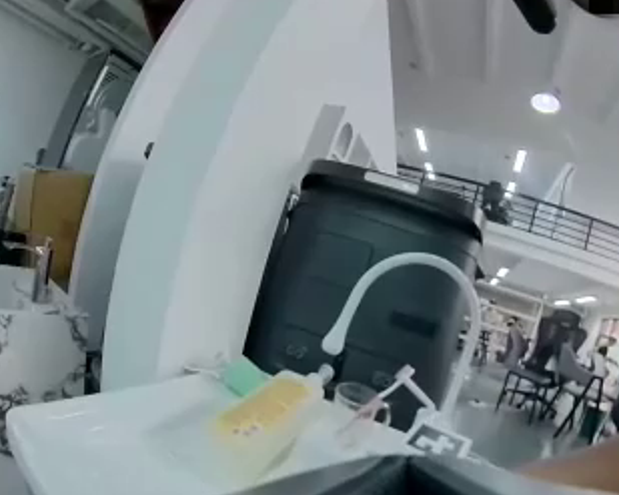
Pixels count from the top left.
What's the depth of point (537,73) in this frame (feet)? Number only.
14.8
What's the depth of point (135,203) in this frame (feet)? Number only.
2.1
What's the depth of point (257,169) in this frame (feet)? Number only.
2.2
What's the depth of point (523,323) in this frame (feet)? Number only.
15.4
What's the depth of point (507,183) in this frame (feet)? Number only.
18.8
What's the depth of point (505,203) in this frame (feet)? Number only.
17.5
